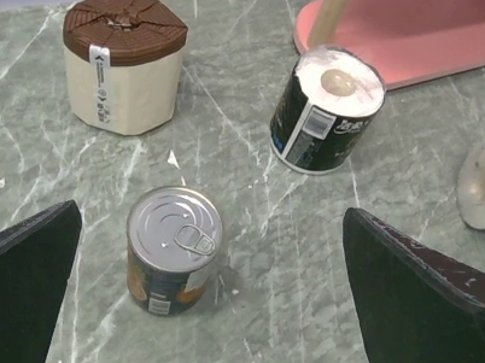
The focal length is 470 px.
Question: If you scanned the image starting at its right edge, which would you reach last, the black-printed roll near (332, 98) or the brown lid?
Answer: the brown lid

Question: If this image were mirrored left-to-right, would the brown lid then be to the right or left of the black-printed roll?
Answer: right

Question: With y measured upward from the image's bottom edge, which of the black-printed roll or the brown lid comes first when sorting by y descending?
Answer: the brown lid

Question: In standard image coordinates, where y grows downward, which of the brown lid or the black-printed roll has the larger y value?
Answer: the black-printed roll

